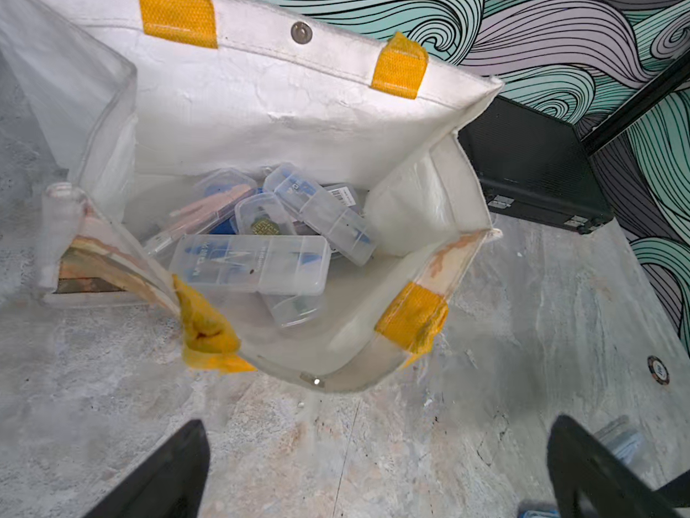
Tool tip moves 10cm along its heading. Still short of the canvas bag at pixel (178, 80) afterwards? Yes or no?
yes

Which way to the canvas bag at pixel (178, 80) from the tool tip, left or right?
left

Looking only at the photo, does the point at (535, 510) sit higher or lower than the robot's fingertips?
lower

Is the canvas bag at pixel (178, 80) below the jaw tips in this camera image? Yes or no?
no

